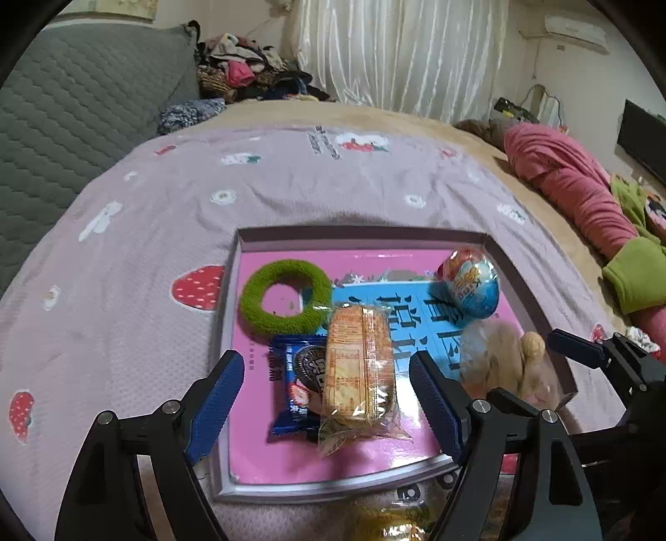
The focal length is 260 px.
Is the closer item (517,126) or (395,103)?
(517,126)

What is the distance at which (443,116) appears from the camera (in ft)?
6.805

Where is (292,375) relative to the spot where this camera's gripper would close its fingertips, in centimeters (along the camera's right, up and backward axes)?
(-2.2, -2.2, -2.2)

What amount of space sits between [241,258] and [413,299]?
171mm

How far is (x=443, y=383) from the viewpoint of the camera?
3.32 inches

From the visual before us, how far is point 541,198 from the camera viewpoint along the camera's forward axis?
0.566 metres

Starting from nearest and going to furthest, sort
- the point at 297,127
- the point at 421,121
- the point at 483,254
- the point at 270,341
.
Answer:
the point at 270,341, the point at 483,254, the point at 297,127, the point at 421,121

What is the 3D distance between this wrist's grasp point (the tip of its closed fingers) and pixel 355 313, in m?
0.039

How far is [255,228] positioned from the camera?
241 millimetres

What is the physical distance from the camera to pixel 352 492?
0.111 m

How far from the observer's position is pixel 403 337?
8.11 inches

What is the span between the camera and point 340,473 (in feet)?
0.438

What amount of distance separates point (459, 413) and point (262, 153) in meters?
0.499

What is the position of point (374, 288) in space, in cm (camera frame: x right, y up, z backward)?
(4.2, -0.3, -24.0)

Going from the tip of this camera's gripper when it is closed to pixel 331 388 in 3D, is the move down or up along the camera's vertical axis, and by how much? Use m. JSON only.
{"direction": "down", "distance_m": 0.018}

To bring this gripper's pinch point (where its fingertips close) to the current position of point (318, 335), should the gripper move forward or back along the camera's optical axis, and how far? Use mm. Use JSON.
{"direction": "forward", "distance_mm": 51}

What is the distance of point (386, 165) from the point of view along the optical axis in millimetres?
445

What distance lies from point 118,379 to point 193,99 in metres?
1.429

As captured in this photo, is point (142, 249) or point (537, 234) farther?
point (537, 234)

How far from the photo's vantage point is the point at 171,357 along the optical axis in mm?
172

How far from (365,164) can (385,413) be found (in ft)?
1.417

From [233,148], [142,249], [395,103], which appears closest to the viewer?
[142,249]

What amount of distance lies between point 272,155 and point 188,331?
36.6cm

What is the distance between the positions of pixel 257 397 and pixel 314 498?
8.2 cm

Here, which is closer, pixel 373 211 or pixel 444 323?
pixel 444 323

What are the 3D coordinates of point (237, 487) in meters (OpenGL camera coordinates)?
(-0.055, -0.121, -0.112)

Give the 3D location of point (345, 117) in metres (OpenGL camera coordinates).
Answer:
(0.064, 0.648, -0.839)
